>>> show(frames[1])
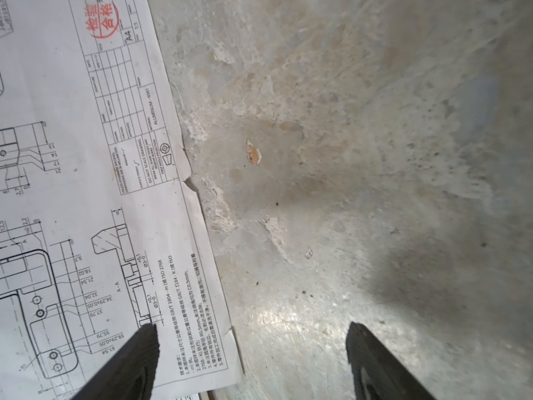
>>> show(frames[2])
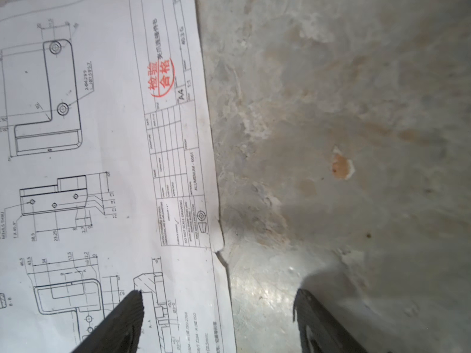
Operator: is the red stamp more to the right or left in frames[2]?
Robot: left
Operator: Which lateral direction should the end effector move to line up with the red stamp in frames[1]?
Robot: left
